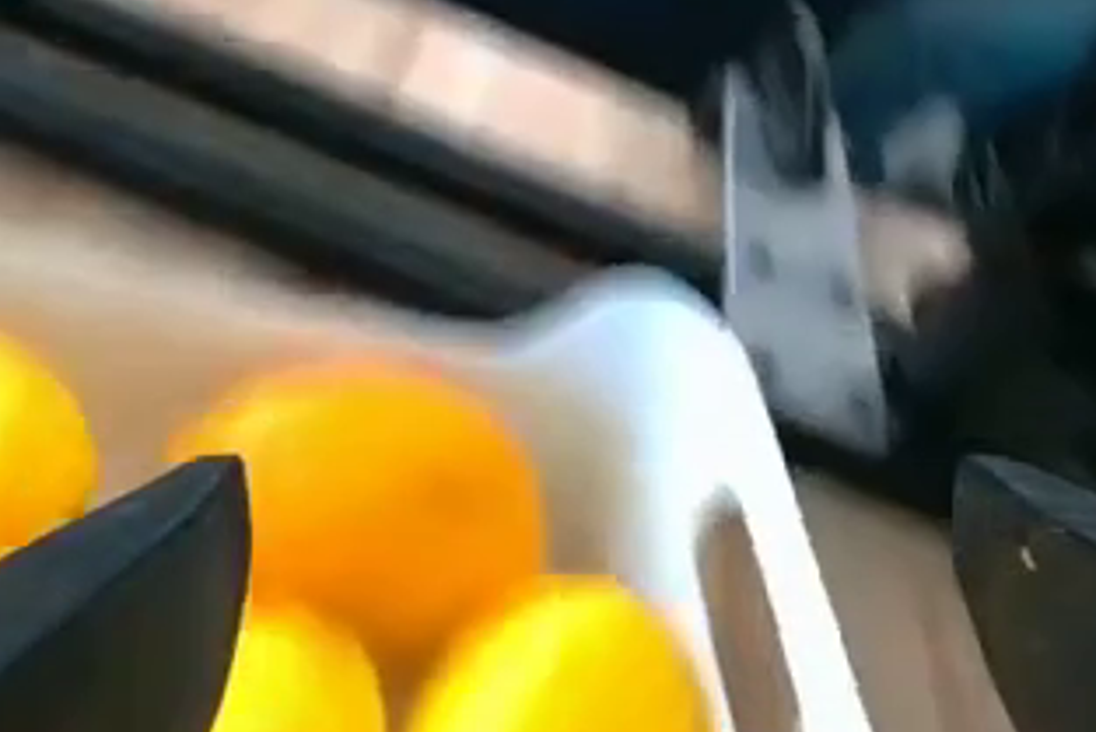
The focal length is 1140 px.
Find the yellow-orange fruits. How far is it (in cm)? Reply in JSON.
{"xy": [383, 492], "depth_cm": 20.7}
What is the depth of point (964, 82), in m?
1.73
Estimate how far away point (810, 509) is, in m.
0.33
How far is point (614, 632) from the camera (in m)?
0.20
